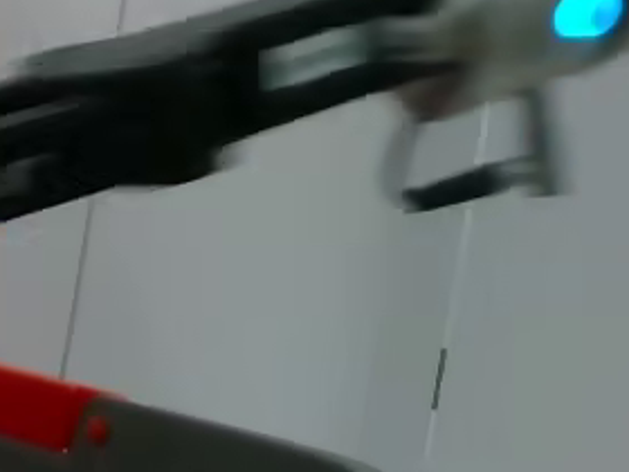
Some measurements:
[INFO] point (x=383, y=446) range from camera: 91 centimeters.
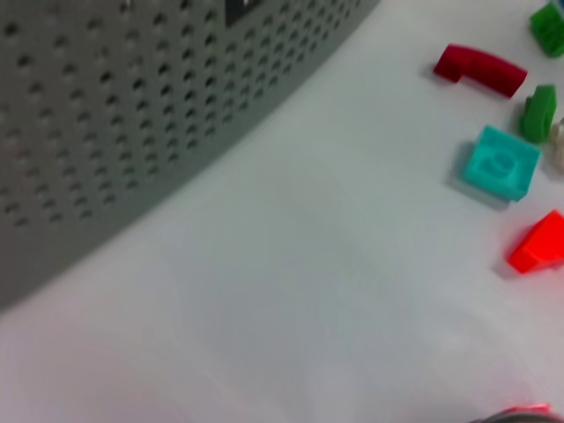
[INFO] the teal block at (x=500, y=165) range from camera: 28 centimeters.
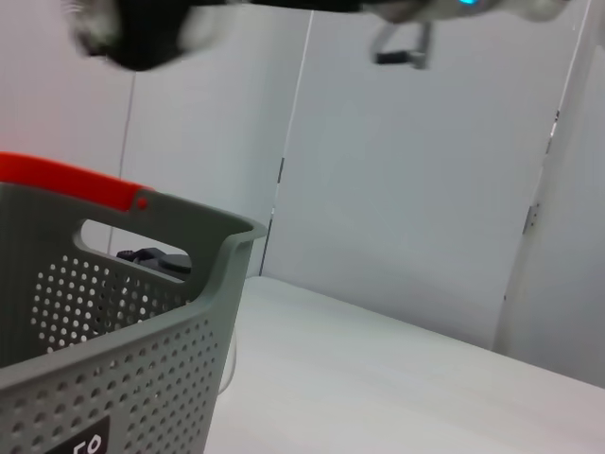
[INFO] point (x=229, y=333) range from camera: 38 centimeters.
